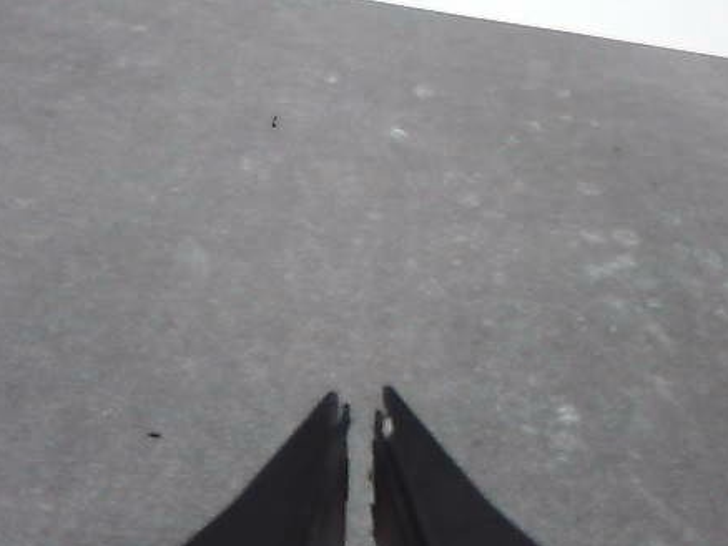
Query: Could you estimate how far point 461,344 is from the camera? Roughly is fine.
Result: approximately 32 cm
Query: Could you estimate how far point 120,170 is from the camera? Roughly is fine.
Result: approximately 39 cm
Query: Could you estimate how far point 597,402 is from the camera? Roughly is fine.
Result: approximately 30 cm
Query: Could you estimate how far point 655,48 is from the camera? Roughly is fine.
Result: approximately 72 cm
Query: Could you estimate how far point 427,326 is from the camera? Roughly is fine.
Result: approximately 33 cm
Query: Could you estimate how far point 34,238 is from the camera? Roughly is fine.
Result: approximately 33 cm
